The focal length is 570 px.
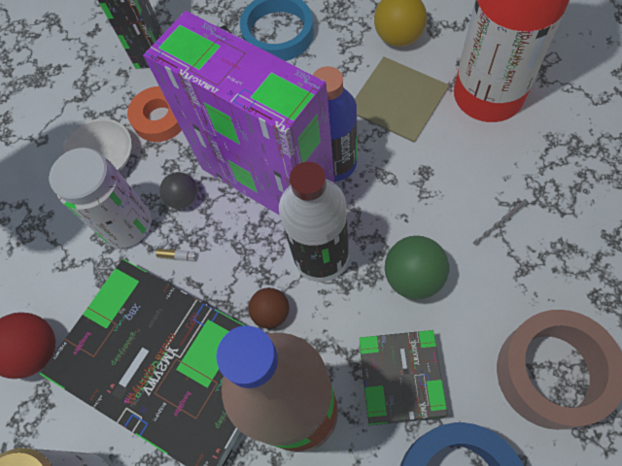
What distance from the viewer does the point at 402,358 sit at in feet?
1.831

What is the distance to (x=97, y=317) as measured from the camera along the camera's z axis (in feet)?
1.948

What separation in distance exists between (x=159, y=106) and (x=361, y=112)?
0.255 meters

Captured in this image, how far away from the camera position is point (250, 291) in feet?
2.054

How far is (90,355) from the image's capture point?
1.898ft

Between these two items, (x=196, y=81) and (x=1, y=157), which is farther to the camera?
(x=1, y=157)

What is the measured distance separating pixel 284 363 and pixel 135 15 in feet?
1.668

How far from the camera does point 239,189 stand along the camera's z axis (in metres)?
0.668

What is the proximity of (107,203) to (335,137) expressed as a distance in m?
0.237

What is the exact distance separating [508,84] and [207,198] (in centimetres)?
36.5

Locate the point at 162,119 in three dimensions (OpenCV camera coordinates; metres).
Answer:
(-0.181, -0.138, 0.701)

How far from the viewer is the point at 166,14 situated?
2.603ft

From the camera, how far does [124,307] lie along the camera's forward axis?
59.6cm

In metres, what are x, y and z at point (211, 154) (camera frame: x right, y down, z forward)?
(-0.108, -0.085, 0.622)

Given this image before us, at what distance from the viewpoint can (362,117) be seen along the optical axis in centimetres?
70.1

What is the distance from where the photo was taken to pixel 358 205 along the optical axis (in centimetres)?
65.7

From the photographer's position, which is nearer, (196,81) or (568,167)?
(196,81)

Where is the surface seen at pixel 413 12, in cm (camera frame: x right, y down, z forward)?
(12.4, -26.8, 68.5)

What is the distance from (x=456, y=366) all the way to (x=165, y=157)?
1.369 ft

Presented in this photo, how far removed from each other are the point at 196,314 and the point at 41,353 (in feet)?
0.510

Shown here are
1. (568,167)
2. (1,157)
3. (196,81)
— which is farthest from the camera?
(1,157)

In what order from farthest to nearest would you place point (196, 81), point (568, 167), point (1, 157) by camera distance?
point (1, 157), point (568, 167), point (196, 81)
